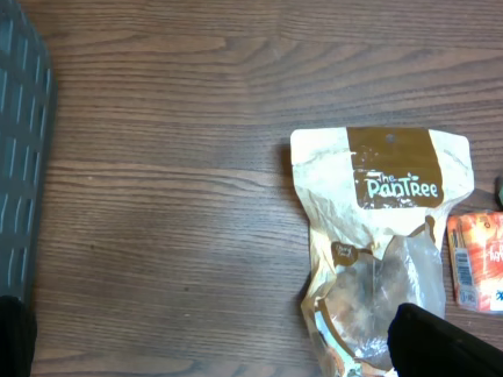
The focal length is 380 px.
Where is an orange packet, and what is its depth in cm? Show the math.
Pixel: (491, 244)
Edge pixels: (489, 213), (502, 312)
Size in pixels = √((502 − 489)² + (312 − 213)²) = 100 px
True size ≈ 7.5 cm
Distance from the camera = focal length × true size ÷ size in pixels = 380 × 7.5 ÷ 100 = 28.5 cm
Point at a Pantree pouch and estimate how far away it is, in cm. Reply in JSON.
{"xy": [383, 178], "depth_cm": 28.0}
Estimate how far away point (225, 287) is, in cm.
32.0
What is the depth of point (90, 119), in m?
0.341
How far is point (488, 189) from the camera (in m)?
0.324
